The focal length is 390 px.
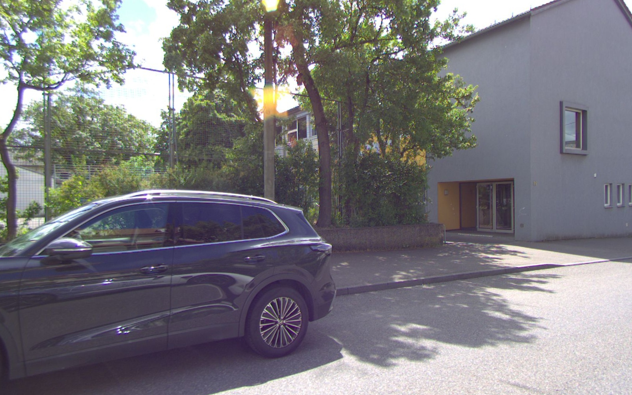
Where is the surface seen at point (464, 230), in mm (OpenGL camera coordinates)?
(7821, -1689, -21011)

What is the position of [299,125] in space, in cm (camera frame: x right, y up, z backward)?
(-56, 227, -1281)

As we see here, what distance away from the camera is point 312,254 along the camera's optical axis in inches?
167

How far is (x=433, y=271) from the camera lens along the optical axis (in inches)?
347

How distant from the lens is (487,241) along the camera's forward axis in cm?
1606

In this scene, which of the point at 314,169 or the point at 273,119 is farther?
the point at 314,169

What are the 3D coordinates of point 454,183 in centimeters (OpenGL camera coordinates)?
(797, 79, -2296)

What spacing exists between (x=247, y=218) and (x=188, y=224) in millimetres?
949

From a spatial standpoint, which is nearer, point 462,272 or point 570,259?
point 462,272

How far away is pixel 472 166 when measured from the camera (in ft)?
66.2

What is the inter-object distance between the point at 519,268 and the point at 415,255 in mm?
2639

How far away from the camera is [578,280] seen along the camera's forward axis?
8.71 metres

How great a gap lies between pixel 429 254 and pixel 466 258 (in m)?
1.05

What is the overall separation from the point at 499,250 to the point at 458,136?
519 cm

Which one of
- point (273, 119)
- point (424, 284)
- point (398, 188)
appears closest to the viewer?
point (424, 284)

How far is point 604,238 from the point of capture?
19116mm

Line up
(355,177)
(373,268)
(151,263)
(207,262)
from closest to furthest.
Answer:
(151,263)
(207,262)
(373,268)
(355,177)

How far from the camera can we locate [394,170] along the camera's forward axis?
45.6 ft

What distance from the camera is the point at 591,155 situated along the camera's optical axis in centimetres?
2147

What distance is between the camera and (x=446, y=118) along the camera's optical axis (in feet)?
41.3

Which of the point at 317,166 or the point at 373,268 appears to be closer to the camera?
the point at 373,268

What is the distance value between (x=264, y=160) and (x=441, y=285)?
5132mm

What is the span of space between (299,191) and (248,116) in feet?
8.37
